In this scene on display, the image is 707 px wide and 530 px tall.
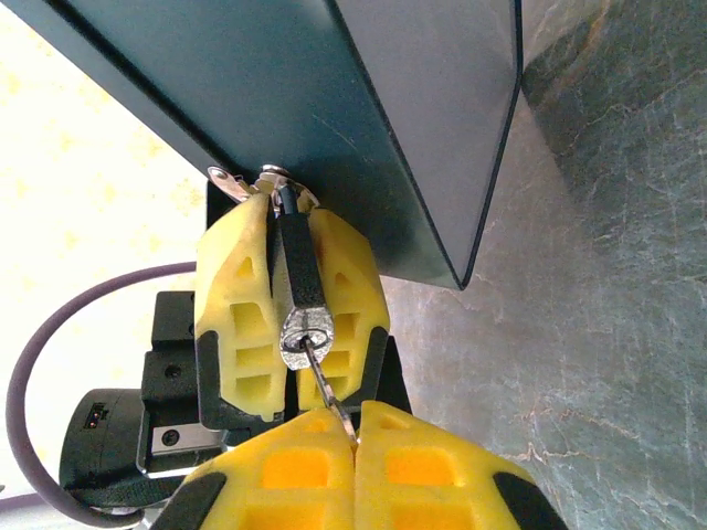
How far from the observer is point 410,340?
41.2 cm

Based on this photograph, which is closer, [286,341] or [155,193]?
[286,341]

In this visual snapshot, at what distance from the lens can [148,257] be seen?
2.168ft

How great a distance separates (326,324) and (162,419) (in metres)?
0.096

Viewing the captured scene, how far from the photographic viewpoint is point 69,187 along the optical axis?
0.628 meters

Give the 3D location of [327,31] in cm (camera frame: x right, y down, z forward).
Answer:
(-0.5, -3.9, 7.2)

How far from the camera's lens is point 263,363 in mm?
124

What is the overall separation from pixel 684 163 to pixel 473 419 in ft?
0.621

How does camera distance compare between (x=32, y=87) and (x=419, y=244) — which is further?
(x=32, y=87)

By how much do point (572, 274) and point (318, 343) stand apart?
0.387 feet

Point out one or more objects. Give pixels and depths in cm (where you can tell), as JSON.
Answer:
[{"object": "key", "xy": [326, 387]}, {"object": "padlock", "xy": [301, 305], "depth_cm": 9.6}]

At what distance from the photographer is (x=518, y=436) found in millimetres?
210

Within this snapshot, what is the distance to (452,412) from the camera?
0.978 ft

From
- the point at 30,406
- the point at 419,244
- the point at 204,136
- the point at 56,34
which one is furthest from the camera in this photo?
the point at 30,406

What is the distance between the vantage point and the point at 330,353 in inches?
5.11

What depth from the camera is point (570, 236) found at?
176 millimetres

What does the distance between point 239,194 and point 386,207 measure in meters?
0.047

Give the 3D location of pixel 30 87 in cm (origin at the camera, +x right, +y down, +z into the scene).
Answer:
(-45.8, -24.3, 59.9)
